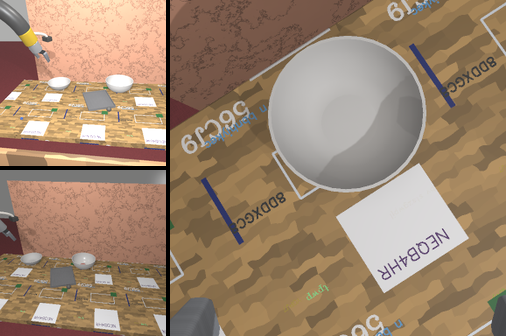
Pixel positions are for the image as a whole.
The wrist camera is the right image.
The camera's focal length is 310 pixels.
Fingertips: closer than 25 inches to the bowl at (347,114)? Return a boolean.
true
